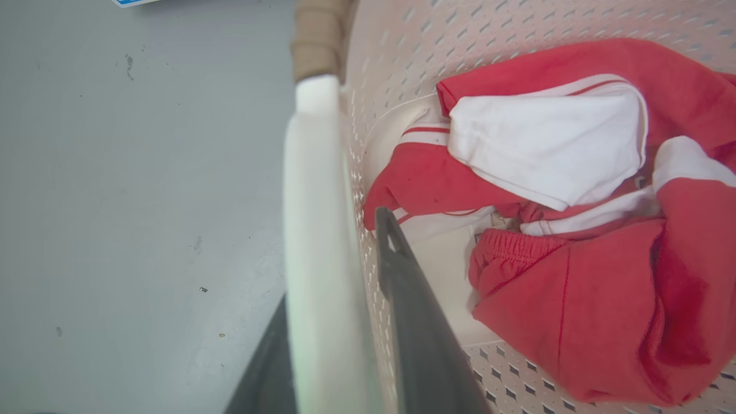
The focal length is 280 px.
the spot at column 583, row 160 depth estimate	0.215 m.
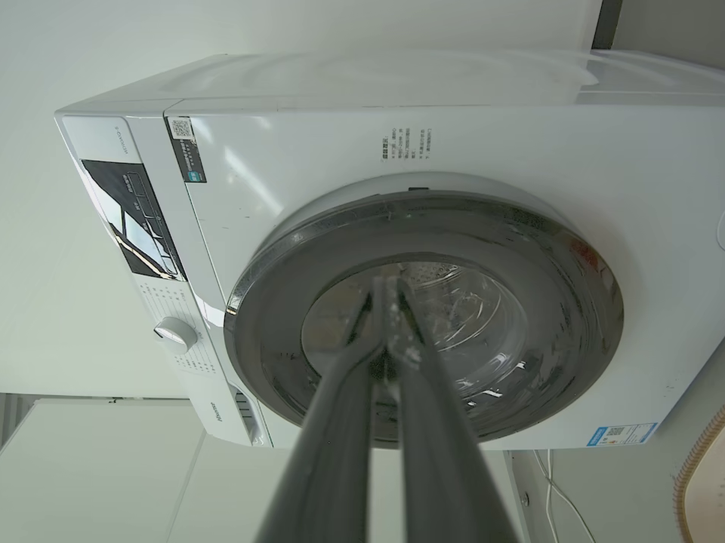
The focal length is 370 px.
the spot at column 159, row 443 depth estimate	1.650 m.
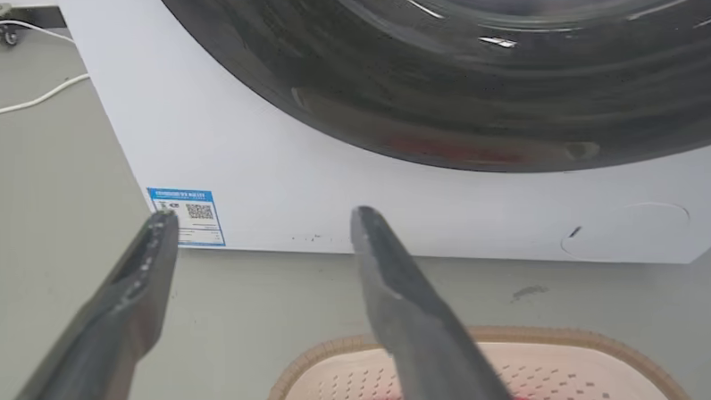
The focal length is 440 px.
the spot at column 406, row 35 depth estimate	0.283 m.
